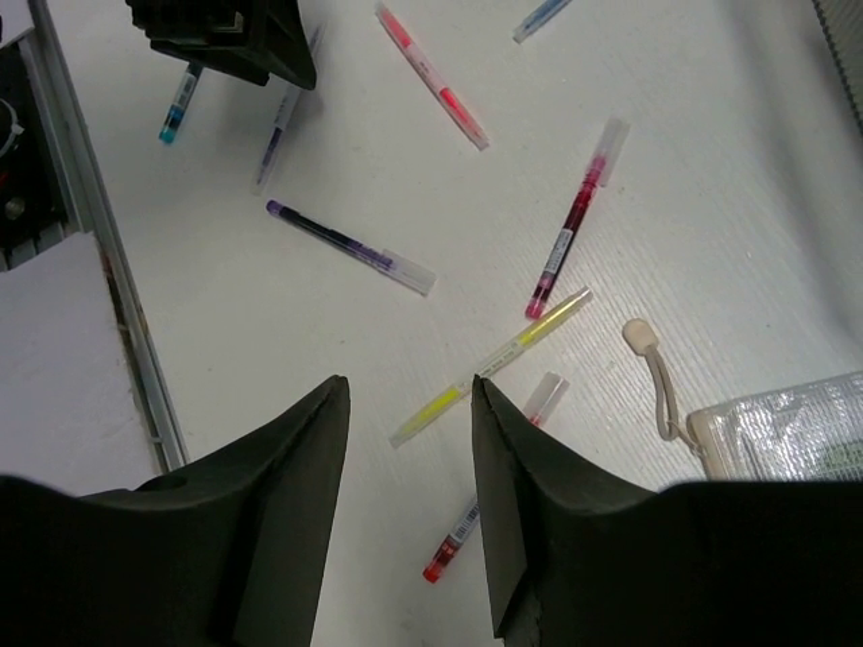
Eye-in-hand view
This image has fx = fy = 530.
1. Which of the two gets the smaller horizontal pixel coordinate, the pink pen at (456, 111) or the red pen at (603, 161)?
the pink pen
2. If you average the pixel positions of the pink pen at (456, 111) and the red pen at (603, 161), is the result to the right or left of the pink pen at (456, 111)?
right
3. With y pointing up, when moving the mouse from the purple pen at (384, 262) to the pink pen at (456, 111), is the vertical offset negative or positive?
positive
